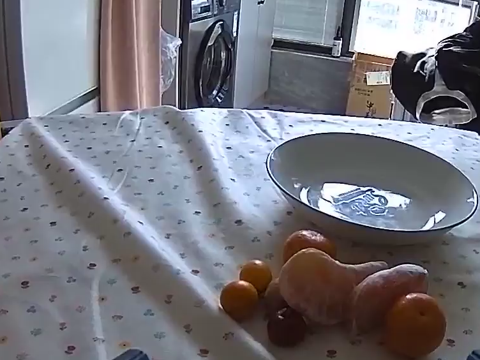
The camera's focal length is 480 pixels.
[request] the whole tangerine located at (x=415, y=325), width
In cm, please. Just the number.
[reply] 4.2
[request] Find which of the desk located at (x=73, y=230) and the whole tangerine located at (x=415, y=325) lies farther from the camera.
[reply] desk
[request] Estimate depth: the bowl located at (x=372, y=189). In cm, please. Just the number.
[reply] 49.5
